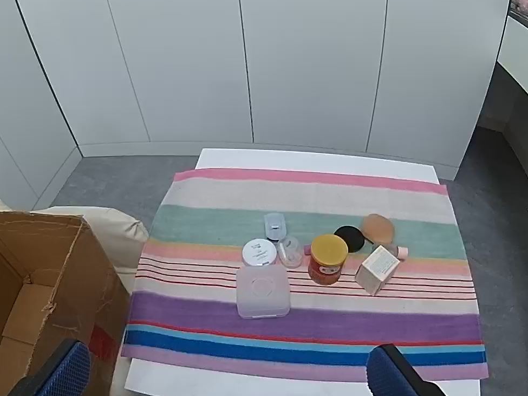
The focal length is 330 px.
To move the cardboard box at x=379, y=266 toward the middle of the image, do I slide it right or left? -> left
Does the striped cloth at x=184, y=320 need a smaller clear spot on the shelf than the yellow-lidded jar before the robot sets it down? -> no
